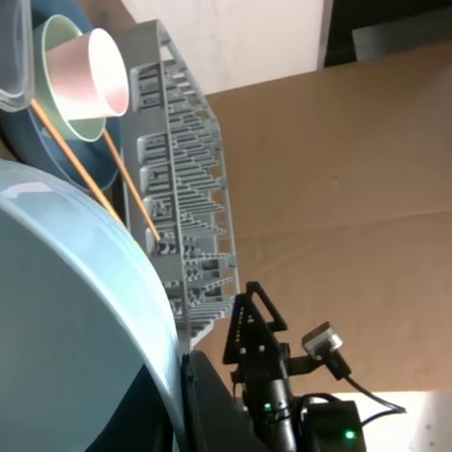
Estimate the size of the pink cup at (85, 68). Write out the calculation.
Actual span ≈ 6.6 cm
Edge pixels: (77, 38), (99, 116)
Apparent span = sqrt((99 - 77)^2 + (116 - 38)^2) = 81 px
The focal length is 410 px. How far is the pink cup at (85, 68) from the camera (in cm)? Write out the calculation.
Distance from the camera = focal length * actual span / apparent span = 410 * 6.6 / 81 = 33.4 cm
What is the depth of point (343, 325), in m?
1.010
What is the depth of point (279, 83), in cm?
111.2
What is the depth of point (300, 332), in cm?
103.8
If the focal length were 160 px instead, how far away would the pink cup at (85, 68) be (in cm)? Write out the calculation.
Distance from the camera = focal length * actual span / apparent span = 160 * 6.6 / 81 = 13.0 cm
